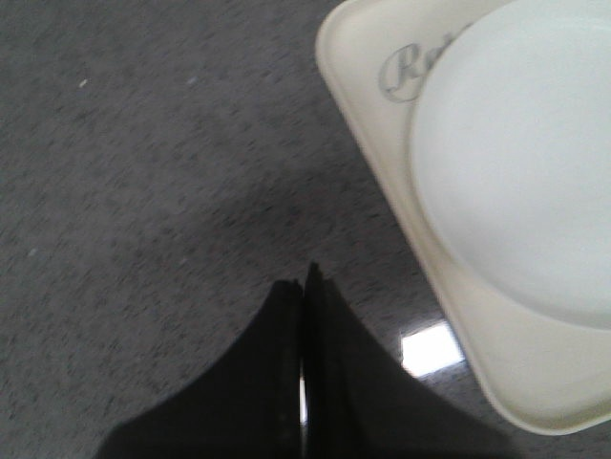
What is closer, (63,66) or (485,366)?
(485,366)

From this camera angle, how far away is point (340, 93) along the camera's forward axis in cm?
28.0

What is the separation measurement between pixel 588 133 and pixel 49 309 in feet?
1.127

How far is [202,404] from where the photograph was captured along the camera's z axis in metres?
0.066

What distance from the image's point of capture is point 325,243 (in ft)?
0.930

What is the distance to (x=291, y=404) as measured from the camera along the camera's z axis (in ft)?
0.226

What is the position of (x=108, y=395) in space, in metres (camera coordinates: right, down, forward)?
(-0.122, 0.115, 0.291)

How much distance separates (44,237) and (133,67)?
12.6 cm

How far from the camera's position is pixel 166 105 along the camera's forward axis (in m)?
0.308

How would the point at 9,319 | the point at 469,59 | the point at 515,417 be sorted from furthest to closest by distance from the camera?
the point at 9,319 > the point at 469,59 > the point at 515,417

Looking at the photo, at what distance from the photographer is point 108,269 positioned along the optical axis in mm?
300

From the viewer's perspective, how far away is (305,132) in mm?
293

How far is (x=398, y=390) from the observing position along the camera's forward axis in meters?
0.072

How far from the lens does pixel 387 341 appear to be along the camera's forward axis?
10.71 inches

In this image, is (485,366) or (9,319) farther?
(9,319)

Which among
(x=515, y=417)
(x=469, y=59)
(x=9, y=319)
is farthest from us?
(x=9, y=319)

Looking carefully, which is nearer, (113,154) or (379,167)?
(379,167)

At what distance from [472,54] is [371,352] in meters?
0.239

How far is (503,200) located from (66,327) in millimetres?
278

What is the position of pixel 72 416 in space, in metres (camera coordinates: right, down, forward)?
(-0.145, 0.129, 0.292)

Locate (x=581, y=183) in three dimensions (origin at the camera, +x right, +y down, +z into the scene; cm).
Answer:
(15.5, -1.4, 26.5)

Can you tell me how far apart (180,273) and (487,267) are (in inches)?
7.20

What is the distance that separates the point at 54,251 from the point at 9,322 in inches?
2.14
